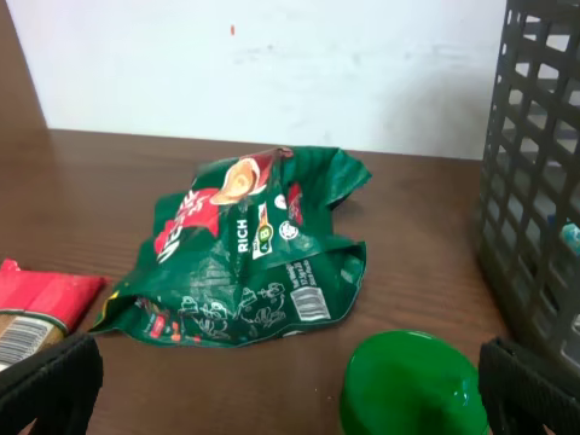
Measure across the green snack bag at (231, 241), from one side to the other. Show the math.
Actual size: about 16.2 cm
Edge pixels: (231, 158), (231, 346)
Apparent size = 346 - 158 = 188 px
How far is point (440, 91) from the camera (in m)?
0.54
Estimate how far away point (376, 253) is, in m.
0.40
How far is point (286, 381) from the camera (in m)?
0.28
